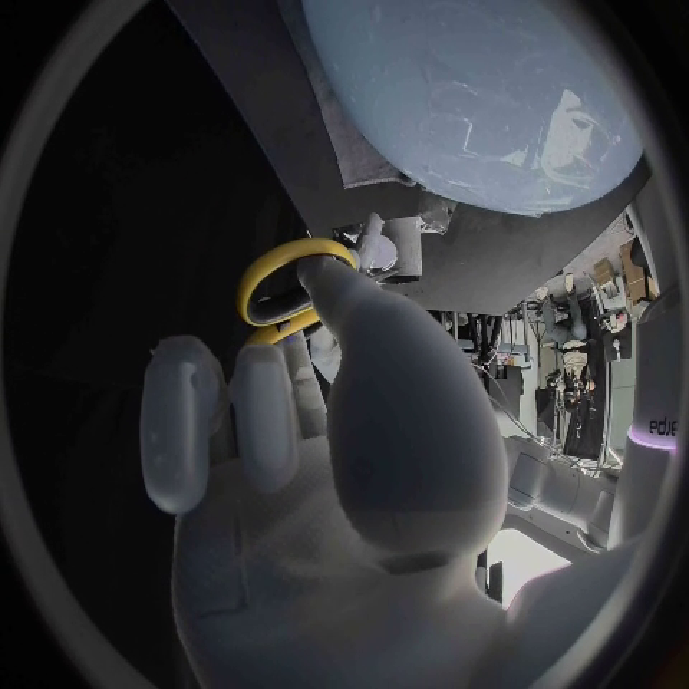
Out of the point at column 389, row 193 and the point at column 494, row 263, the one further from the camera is the point at column 494, row 263.
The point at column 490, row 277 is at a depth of 37.2 centimetres.
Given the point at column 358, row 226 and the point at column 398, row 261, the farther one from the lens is the point at column 398, row 261.
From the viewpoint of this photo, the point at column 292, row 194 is 28.0 centimetres away.
